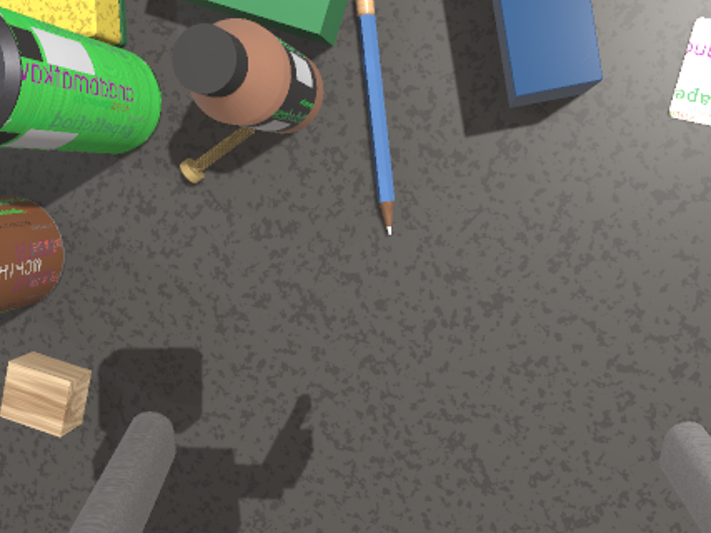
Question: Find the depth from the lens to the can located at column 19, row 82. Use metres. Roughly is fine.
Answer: 0.25 metres

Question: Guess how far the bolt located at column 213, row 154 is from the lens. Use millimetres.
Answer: 349 millimetres

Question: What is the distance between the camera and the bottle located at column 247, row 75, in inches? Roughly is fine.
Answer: 10 inches

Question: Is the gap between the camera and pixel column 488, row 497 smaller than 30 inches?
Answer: yes

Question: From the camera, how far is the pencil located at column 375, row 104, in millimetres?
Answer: 325 millimetres

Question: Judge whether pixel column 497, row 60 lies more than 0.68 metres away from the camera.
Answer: no

